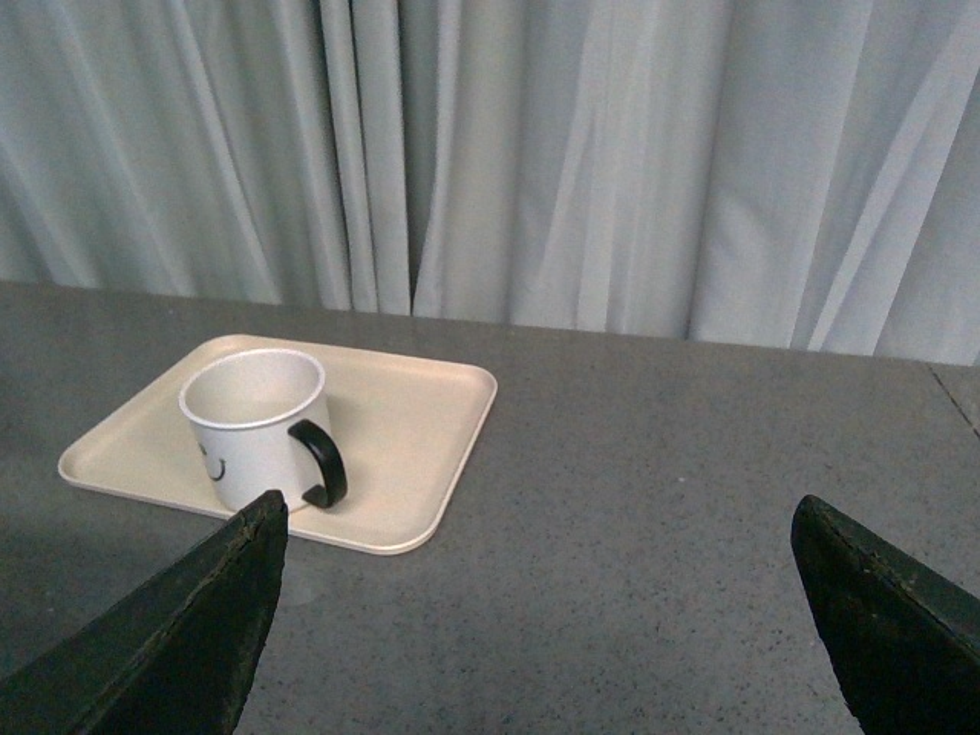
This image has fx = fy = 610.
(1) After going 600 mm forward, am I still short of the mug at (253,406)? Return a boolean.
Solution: False
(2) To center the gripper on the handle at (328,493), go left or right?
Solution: Left for the handle at (328,493).
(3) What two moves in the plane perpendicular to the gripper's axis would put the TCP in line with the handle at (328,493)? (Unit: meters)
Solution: It's 0.116 m left and 0.200 m down in the gripper's frame.
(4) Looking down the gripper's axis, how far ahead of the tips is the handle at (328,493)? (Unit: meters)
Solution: 0.232 m.
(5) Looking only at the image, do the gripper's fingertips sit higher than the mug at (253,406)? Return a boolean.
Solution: False.
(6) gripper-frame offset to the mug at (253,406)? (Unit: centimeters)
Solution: The fingertips will meet the mug at (253,406) after a gripper-frame move of 18.8 cm left, 18.1 cm down and 31.0 cm forward.
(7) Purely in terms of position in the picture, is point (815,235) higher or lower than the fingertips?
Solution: Point (815,235) is higher in the picture.
